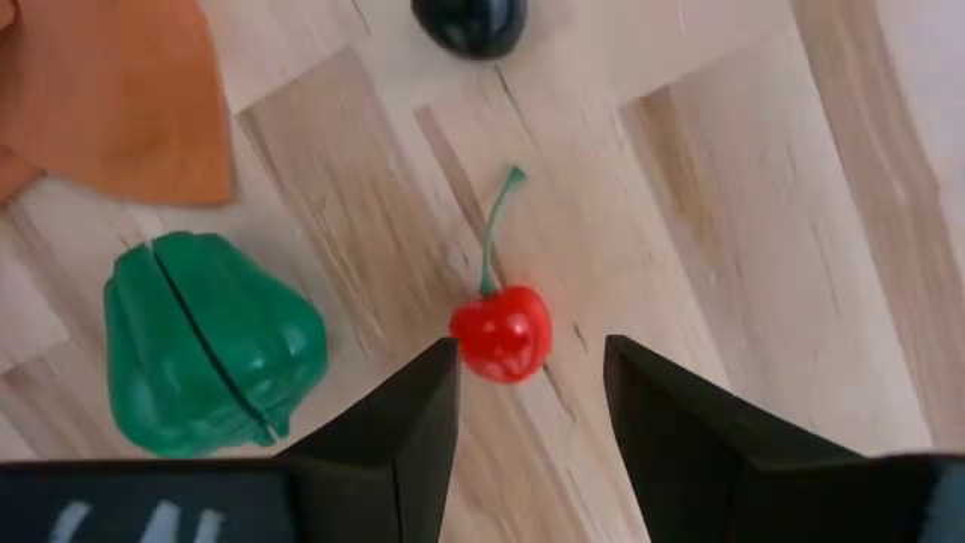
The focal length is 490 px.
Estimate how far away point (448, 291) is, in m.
0.14
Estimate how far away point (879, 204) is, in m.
0.12
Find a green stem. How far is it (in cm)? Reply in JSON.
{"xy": [517, 175], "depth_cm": 12.8}
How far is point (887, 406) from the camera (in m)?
0.14
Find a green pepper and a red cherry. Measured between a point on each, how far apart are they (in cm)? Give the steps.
Green pepper: pixel (216, 334), depth ≈ 10.8 cm
Red cherry: pixel (501, 326), depth ≈ 12.2 cm
Difference across the image ≈ 6.4 cm
Depth difference = 12.2 - 10.8 = 1.4 cm
Straight-line distance = sqrt(difference across the image^2 + depth difference^2) = sqrt(6.4^2 + 1.4^2) = 6.6 cm
